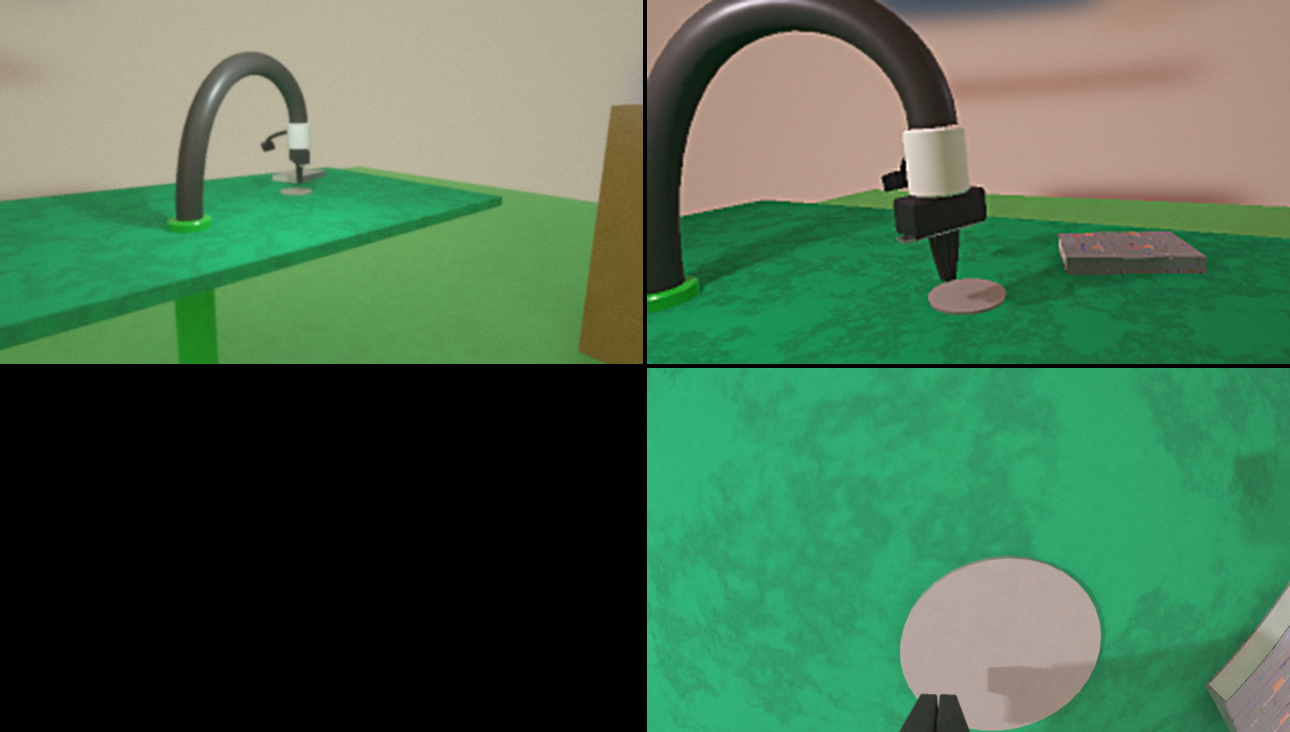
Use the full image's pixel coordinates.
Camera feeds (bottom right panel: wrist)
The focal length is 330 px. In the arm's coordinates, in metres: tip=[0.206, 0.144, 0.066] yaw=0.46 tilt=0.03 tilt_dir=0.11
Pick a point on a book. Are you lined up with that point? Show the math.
Book: pixel (1258, 676)
Where the gripper would land: (940, 667)
Error right in the picture ≈ 0.211 m
Error up in the picture ≈ -0.025 m
Picture right, in the arm's axes = (cos(yaw), sin(yaw)) = (cos(0.46), sin(0.46)) = (0.896, 0.444)
Picture up, in the arm's axes = (-sin(yaw), cos(yaw)) = (-0.444, 0.896)
Move = error right * picture right + error up * picture up = 0.211 * (0.896, 0.444) + (-0.025) * (-0.444, 0.896) = (0.200, 0.071) m
Goal = tip + move = (0.206, 0.144) + (0.200, 0.071) = (0.406, 0.215) m
Distance to move = sqrt(0.200^2 + 0.071^2) = 0.212 m
Lined up (within 0.02 m)? 0.212 >= 0.02, so no
